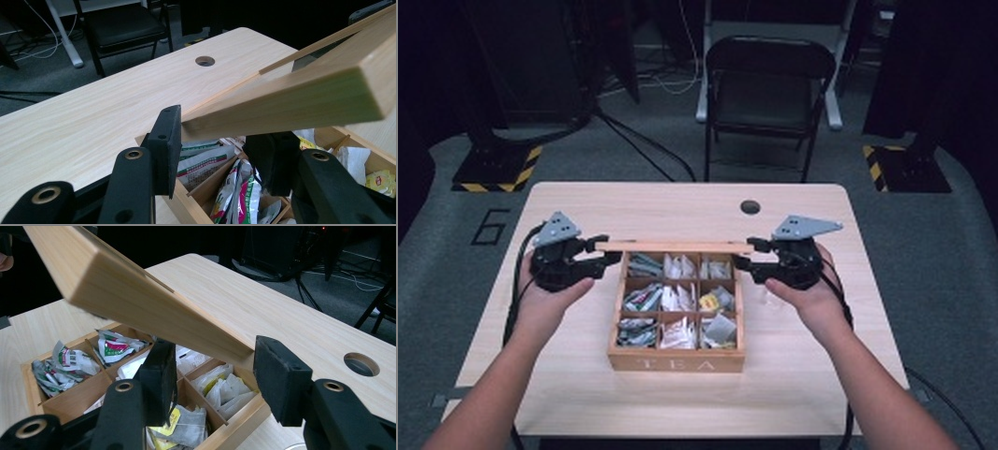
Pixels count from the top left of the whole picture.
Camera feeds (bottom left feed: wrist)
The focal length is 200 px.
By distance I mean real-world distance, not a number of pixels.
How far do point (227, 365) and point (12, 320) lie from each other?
1.586 ft

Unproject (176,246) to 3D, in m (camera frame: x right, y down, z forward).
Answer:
(-0.142, -0.601, 1.326)

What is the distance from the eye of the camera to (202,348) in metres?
0.080

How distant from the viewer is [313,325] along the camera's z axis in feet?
1.315

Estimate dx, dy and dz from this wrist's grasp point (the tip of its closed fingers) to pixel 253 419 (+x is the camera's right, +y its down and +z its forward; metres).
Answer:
(0.050, 0.080, 0.101)

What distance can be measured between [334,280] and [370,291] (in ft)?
0.862

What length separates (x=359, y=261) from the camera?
186.4 centimetres

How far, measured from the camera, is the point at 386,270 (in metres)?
1.693

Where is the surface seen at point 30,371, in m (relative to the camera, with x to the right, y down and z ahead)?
(-0.203, 0.042, 0.245)

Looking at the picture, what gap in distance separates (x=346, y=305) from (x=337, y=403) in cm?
176.1

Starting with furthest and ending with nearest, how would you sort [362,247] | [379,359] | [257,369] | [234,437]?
[362,247] > [379,359] > [234,437] > [257,369]

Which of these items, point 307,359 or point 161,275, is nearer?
point 307,359

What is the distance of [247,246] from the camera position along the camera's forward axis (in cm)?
166.6

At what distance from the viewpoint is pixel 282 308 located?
0.443 m

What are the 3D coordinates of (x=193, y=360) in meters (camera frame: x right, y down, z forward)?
(-0.005, 0.031, 0.269)

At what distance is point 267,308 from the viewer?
0.444 meters

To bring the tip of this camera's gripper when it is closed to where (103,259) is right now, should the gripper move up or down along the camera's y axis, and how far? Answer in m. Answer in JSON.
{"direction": "up", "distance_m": 0.022}

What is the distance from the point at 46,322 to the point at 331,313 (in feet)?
5.225

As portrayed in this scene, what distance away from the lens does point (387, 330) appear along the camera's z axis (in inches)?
48.93

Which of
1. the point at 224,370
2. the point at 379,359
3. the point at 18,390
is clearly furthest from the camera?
the point at 379,359

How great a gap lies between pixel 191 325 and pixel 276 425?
0.252 meters

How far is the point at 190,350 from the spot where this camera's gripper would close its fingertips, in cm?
15.9

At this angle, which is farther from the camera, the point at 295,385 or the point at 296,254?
the point at 296,254

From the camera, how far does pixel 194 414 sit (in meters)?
0.211

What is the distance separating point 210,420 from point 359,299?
1793mm

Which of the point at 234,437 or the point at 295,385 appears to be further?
the point at 234,437

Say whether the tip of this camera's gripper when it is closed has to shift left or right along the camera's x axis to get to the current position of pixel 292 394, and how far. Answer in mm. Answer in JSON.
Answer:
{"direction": "right", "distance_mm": 24}
